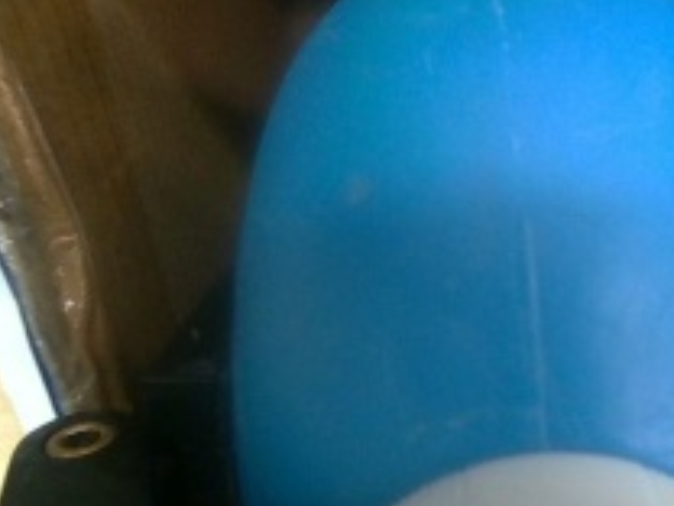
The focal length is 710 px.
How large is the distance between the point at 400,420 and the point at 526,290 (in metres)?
0.017

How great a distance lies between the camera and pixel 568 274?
6.3 cm

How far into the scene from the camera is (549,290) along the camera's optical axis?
0.063 metres

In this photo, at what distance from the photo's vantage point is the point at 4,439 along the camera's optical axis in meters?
0.299

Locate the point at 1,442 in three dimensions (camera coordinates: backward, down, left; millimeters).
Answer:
(-300, 78, 135)

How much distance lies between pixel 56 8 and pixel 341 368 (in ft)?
0.137

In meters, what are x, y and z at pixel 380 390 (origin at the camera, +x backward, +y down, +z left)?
(-0.066, 0.013, -0.004)

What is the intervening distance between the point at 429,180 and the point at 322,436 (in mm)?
27

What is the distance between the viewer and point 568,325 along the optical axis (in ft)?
0.205

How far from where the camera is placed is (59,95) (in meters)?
0.066

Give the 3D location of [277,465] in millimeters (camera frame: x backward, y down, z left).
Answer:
(-71, 21, 6)

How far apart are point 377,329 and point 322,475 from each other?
0.050ft

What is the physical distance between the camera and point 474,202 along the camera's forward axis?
0.212 ft

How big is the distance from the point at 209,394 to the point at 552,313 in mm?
39

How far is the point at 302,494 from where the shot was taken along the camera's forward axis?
6.9cm

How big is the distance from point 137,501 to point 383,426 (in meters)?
0.024

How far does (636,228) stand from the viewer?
6.3cm

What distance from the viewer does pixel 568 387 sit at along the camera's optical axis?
0.062 metres
